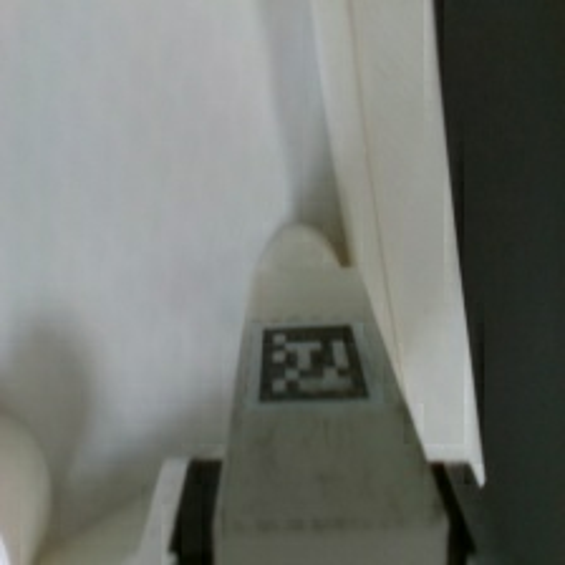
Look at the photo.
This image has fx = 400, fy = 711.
Query: What's the distance to the leg at column 407, row 220 from the camera position (metres)?
Result: approximately 0.111 m
Query: Estimate depth: the spot at pixel column 477, row 44. (in metres)
Result: approximately 0.131 m
Query: Is the spot at pixel column 218, row 425 less than 0.08 m out from the lens?
Result: no
